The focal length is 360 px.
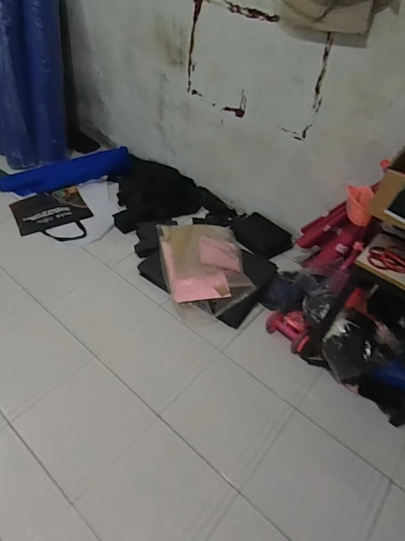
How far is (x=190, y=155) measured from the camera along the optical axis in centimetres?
232.6

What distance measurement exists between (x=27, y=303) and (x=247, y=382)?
1115mm

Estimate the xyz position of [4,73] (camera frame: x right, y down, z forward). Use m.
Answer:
(-1.268, -1.262, 2.286)

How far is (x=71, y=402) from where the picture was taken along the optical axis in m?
1.439

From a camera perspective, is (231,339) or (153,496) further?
(231,339)

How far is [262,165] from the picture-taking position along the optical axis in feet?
6.925

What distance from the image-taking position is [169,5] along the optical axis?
5.970ft

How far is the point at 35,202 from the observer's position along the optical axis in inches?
89.83

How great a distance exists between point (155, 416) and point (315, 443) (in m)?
0.632

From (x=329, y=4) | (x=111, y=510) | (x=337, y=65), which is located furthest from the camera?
(x=337, y=65)

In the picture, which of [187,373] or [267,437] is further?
[187,373]

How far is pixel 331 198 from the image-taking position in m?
1.918

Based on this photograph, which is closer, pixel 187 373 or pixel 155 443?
pixel 155 443

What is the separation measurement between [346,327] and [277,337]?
357 millimetres

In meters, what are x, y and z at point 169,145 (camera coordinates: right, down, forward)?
(-0.218, -0.819, 2.341)

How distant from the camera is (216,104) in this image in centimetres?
201.9

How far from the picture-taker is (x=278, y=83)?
174.0 centimetres

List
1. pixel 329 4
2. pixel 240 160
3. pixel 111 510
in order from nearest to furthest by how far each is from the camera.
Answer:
1. pixel 111 510
2. pixel 329 4
3. pixel 240 160

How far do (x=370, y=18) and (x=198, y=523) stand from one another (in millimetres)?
1880

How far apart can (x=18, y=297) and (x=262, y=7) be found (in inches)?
69.07

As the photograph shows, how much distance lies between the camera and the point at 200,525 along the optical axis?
1.161 meters

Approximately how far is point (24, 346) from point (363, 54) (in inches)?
73.97

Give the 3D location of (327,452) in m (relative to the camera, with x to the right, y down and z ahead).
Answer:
(0.479, 0.698, 1.370)
